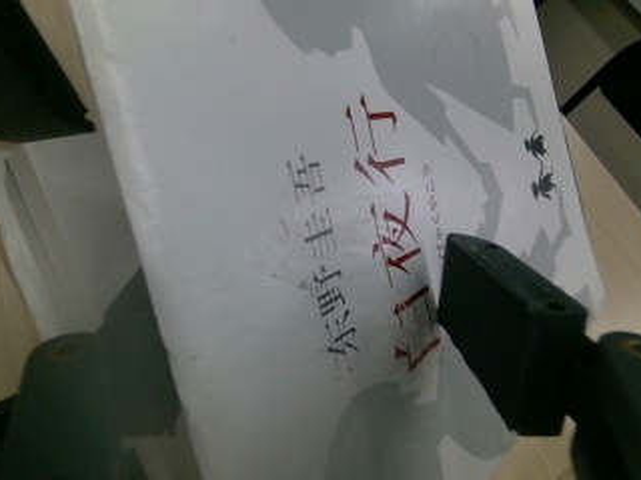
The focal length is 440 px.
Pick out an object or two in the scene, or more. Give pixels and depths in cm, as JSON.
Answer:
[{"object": "lifted cover", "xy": [291, 201], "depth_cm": 7.7}]

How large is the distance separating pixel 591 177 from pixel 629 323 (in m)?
0.162

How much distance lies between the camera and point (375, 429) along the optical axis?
0.274ft

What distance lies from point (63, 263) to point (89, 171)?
0.036 metres

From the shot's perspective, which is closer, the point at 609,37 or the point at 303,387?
the point at 303,387

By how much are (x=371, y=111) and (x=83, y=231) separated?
0.096 m

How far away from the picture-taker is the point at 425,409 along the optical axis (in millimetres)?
95

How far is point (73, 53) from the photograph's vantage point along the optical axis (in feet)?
0.538

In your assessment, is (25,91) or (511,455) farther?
(511,455)

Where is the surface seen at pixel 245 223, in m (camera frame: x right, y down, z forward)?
(-0.012, -0.003, 0.070)

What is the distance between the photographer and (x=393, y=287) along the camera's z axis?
9.2cm

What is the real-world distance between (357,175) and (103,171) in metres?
0.100

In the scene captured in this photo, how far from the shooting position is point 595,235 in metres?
0.346

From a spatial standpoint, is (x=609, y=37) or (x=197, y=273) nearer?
(x=197, y=273)

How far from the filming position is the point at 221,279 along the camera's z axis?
0.065m

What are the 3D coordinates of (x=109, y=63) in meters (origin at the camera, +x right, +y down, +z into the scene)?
(-0.035, -0.029, 0.069)

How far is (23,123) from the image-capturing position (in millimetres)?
75

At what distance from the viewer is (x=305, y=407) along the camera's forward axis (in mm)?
72
